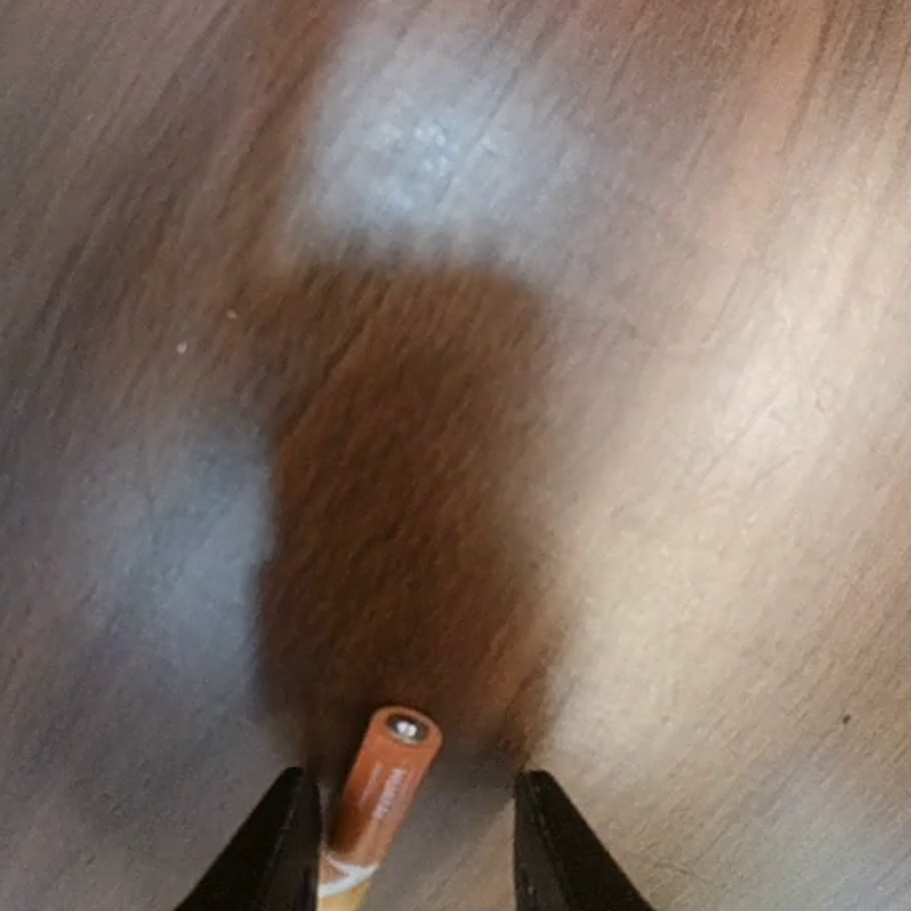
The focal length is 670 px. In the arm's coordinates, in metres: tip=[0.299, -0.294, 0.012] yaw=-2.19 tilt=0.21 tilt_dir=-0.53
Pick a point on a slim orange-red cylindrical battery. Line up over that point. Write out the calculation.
Slim orange-red cylindrical battery: at (402, 740)
Spot straight below the gripper: (416, 800)
Gap right in the picture ≈ -0.002 m
Gap up in the picture ≈ 0.013 m
Picture right, in the arm's axes = (cos(yaw), sin(yaw)) = (cos(-2.19), sin(-2.19)) = (-0.580, -0.814)
Picture up, in the arm's axes = (-sin(yaw), cos(yaw)) = (0.814, -0.580)
Move = gap right × picture right + gap up × picture up = -0.002 × (-0.580, -0.814) + 0.013 × (0.814, -0.580) = (0.012, -0.006) m
Goal = tip + move = (0.299, -0.294) + (0.012, -0.006) = (0.311, -0.300) m
Distance to move = √(0.012² + (-0.006)²) = 0.013 m
Lined up already (within 0.02 m)? 0.013 < 0.02, so yes
